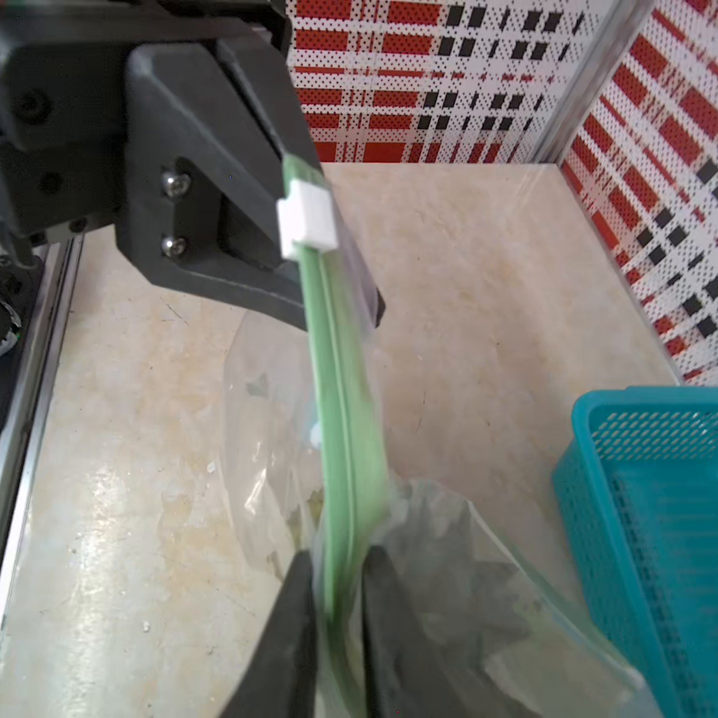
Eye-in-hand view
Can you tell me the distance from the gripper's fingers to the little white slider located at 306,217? 0.080 meters
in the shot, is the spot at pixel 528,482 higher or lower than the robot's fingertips higher
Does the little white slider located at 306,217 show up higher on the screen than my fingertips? yes
